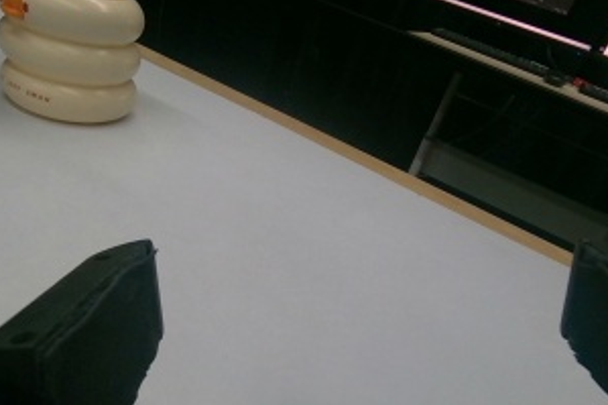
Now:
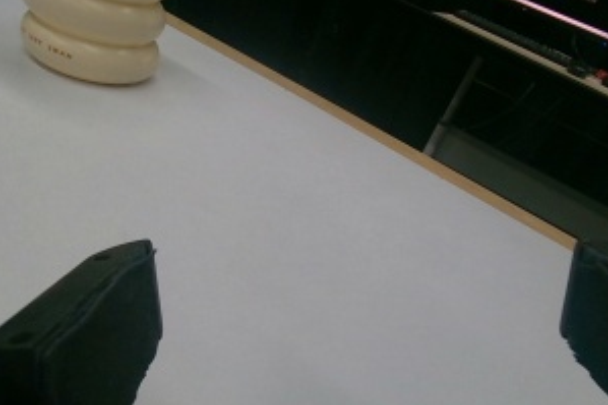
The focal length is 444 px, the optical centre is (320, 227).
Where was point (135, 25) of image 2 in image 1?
[111, 66]
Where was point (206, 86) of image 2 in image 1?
[185, 119]
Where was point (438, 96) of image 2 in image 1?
[421, 112]
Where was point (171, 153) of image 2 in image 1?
[151, 188]
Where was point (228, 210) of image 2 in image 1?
[208, 242]
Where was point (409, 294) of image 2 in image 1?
[391, 313]
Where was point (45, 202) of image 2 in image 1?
[24, 245]
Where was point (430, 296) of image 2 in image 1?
[412, 314]
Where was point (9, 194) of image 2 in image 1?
out of view
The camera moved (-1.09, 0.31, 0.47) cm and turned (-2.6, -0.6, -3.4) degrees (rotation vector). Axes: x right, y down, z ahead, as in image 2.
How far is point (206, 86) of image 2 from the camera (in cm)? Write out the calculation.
Same point in image 1: (185, 119)
Lens distortion: small
Without the rotation = (185, 119) rotated by (2.6, 0.6, 3.4) degrees = (196, 90)
Shift in x = 196 - 206 = -10 px
Pixels from centre = 196 - 320 = -124 px
Depth = (focal length * move right - pixels from centre * move ahead) / shift = (444 * (-1.09) - (-124) * 0.47) / (-10) = (-483.96 - (-58.28)) / (-10) = -425.68 / (-10) = 42.6 cm
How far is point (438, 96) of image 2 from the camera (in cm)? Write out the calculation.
Same point in image 1: (421, 112)
Lens distortion: small
Without the rotation = (421, 112) rotated by (2.6, 0.6, 3.4) degrees = (435, 96)
Shift in x = 435 - 438 = -3 px, too small to triangulate
Depth by eye ~ 170.2 cm
